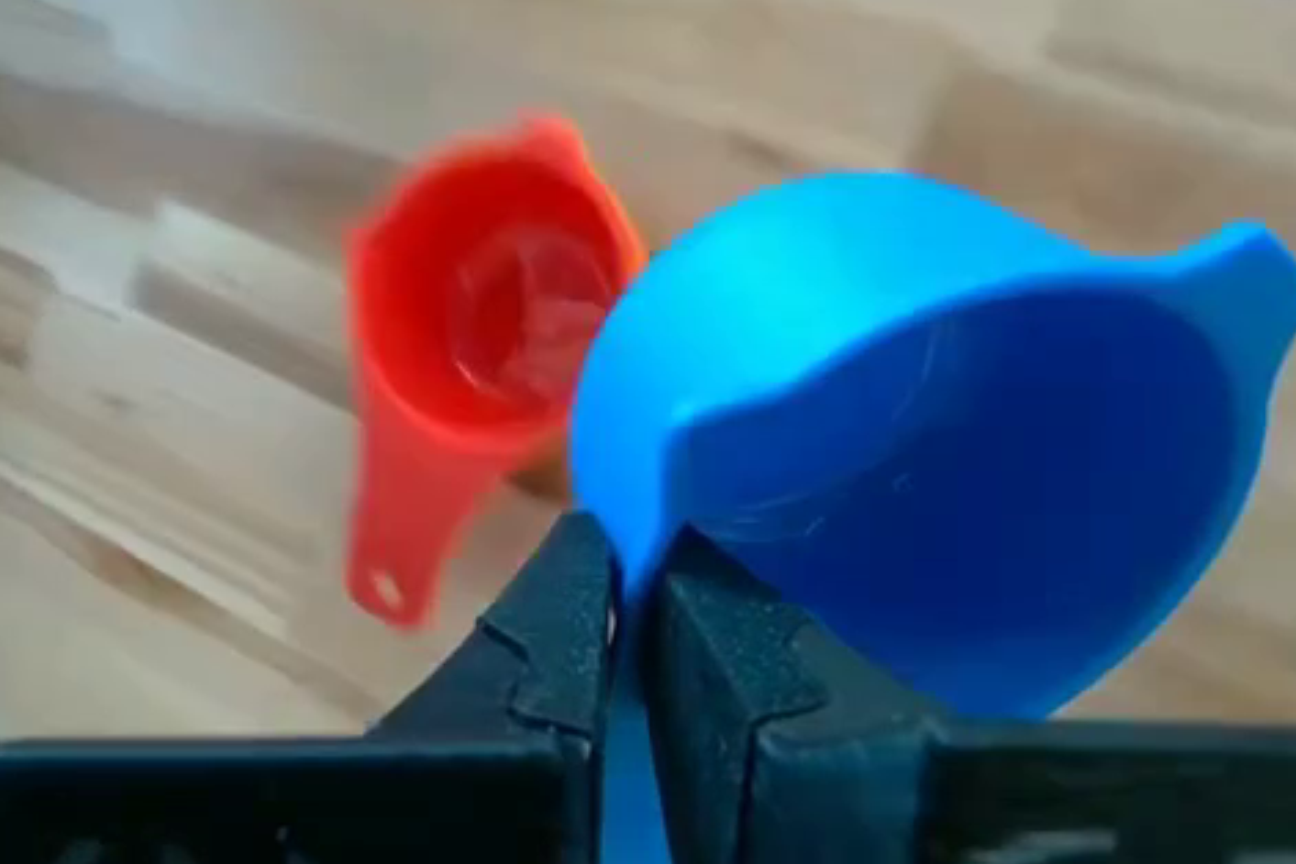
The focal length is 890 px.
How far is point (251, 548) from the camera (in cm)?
32.8
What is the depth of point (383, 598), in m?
0.266
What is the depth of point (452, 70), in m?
0.306
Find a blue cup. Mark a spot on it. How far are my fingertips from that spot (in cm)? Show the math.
Where the fingertips would meet: pixel (620, 547), depth ≈ 10.9 cm
Blue cup: pixel (936, 403), depth ≈ 14.2 cm
Ahead = object depth − fingertip depth = 14.2 − 10.9 = 3.3 cm
Right of the fingertips ≈ 5.4 cm
Down from the fingertips ≈ -1.7 cm
Total distance = √(ahead² + right² + down²) = √(3.3² + 5.4² + (-1.7)²) = 6.6 cm
